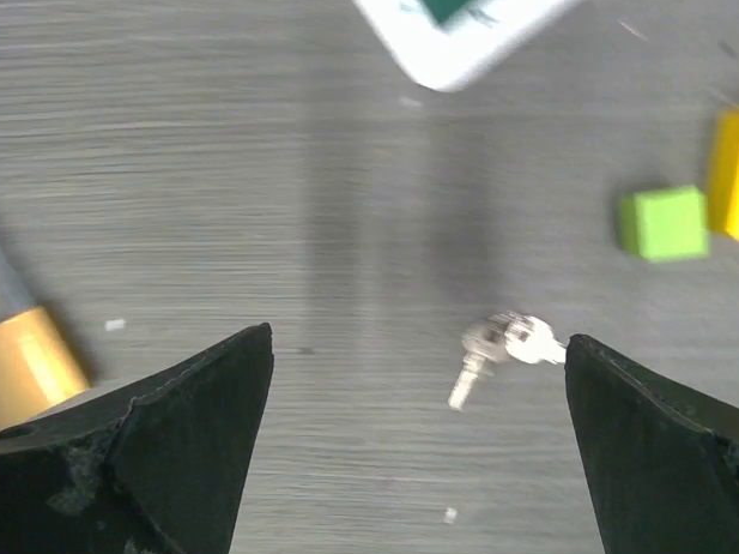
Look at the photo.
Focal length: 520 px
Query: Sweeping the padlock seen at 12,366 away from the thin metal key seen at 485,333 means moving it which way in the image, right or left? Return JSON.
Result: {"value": "left"}
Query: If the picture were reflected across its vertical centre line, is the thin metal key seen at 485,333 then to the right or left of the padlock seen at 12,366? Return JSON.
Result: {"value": "left"}
